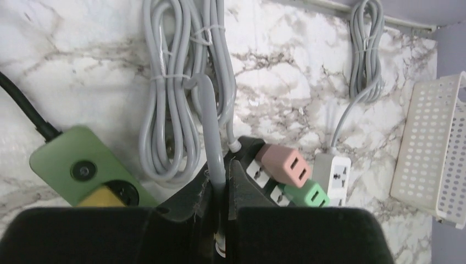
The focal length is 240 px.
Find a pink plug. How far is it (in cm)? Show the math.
Pixel: (282, 160)
Endpoints: (267, 144), (303, 184)
Size in pixels = √((303 − 267)² + (184 − 144)²) = 54 px
Real size ≈ 5.6 cm
Distance from the camera = focal length × real size / size in pixels = 240 × 5.6 / 54 = 24.9 cm
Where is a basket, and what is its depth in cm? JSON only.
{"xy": [429, 178], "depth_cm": 45.7}
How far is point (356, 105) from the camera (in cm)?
42.4
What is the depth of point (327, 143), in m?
0.39
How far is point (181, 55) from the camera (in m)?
0.22
